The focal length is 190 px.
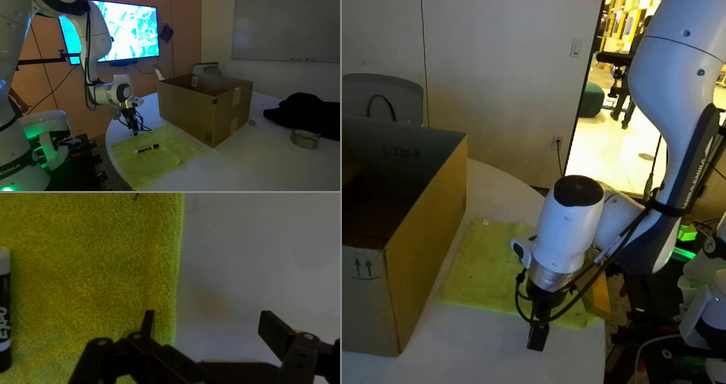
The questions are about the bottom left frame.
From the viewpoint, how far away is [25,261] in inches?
6.51

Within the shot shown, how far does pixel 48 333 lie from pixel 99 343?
119mm

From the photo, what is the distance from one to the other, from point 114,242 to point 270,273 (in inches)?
5.13

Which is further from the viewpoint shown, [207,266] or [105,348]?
[207,266]

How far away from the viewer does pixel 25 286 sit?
173 millimetres

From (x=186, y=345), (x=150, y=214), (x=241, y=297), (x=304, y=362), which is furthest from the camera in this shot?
(x=186, y=345)

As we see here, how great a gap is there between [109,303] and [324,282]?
0.186m

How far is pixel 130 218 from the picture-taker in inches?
5.91

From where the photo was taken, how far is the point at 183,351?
0.639 feet

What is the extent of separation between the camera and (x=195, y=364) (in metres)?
0.086

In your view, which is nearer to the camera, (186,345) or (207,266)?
(207,266)

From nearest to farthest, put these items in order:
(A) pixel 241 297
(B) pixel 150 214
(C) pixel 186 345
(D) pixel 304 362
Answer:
1. (D) pixel 304 362
2. (B) pixel 150 214
3. (A) pixel 241 297
4. (C) pixel 186 345

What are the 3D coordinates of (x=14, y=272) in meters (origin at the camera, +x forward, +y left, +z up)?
(0.169, 0.135, 0.015)

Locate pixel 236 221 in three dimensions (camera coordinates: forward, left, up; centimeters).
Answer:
(14.7, -4.9, 5.2)

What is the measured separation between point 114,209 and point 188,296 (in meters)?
0.092

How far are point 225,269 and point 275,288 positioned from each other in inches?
1.86

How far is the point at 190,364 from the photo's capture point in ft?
0.280

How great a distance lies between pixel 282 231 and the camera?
14.9 cm

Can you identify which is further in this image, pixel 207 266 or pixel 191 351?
pixel 191 351

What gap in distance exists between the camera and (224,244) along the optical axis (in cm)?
15.4

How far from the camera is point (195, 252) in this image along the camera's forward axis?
0.515 ft

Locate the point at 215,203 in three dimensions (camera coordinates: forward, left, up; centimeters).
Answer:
(14.3, -3.2, 6.3)

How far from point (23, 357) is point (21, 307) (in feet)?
0.194
